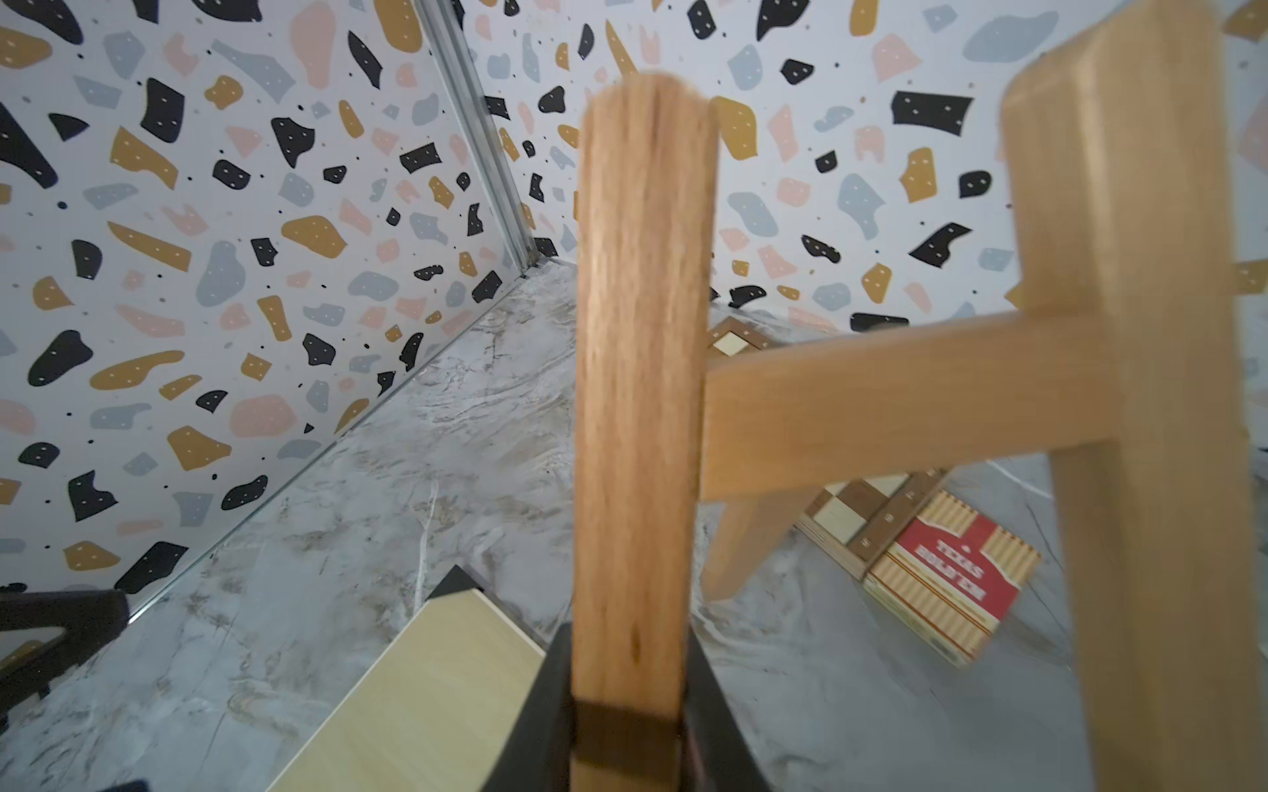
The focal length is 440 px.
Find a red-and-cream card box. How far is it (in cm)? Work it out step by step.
Location: (948, 575)
Edge pixels: (913, 629), (988, 518)
Size in pixels = √((988 − 913)² + (629 − 518)²) = 134 px
Physical size ≈ 9.3 cm
Distance = focal length × physical size ÷ size in pixels = 440 × 9.3 ÷ 134 = 30.5 cm
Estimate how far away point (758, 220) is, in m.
0.470
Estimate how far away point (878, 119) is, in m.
0.357
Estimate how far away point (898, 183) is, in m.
0.377
